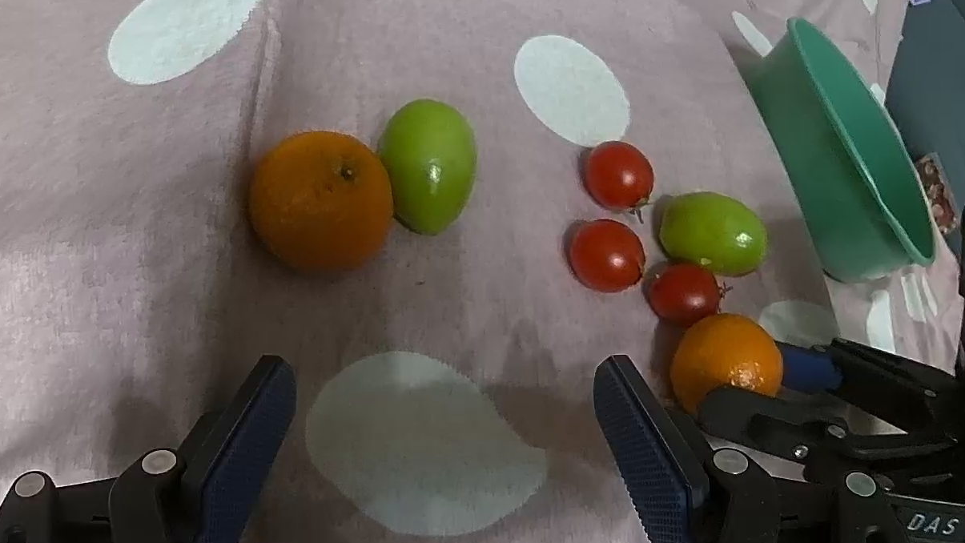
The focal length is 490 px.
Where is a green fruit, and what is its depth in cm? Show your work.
Position in the image: (427, 148)
Edge pixels: (413, 101), (448, 225)
Span in pixels = √((448 - 413)² + (225 - 101)²) = 129 px
Actual span ≈ 4.4 cm
Distance from the camera = focal length · actual span / span in pixels = 490 · 4.4 / 129 = 16.7 cm
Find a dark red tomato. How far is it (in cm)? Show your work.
Position in the image: (605, 252)
Edge pixels: (606, 219), (606, 291)
Span in pixels = 291 - 219 = 72 px
Actual span ≈ 2.8 cm
Distance from the camera = focal length · actual span / span in pixels = 490 · 2.8 / 72 = 19.1 cm
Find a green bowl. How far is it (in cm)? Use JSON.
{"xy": [854, 180], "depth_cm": 20.7}
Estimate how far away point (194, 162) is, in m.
0.126
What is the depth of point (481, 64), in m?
0.229
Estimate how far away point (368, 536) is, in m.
0.099
